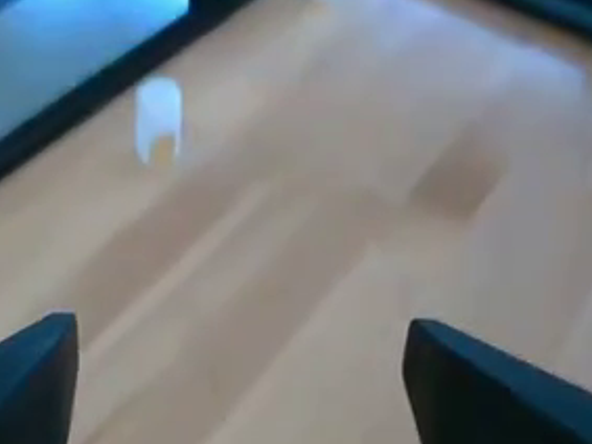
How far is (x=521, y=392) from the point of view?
8.2 cm

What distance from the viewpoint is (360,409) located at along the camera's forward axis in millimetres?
418

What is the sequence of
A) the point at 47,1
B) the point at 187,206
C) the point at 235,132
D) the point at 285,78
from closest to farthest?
the point at 187,206 → the point at 235,132 → the point at 285,78 → the point at 47,1

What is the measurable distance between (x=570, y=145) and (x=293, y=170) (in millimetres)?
239

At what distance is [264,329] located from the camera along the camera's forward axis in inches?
17.40

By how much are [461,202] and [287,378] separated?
0.693 feet

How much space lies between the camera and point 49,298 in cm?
42.7

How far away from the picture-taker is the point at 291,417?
1.334 feet

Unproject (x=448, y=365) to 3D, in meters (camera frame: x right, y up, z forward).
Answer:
(0.020, -0.019, 0.096)

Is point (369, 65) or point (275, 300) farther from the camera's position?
point (369, 65)

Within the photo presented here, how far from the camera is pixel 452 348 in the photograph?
9.5 cm

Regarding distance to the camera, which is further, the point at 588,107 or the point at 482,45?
the point at 482,45

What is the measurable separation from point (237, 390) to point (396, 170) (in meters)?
0.234

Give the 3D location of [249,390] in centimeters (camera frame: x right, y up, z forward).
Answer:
(-2.9, -10.3, 41.3)

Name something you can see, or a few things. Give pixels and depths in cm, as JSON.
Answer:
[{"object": "bottle", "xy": [160, 118], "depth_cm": 47.9}]

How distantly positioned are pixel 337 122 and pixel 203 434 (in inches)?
11.66

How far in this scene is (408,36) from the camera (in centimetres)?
68.0

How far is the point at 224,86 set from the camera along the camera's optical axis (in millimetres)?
592
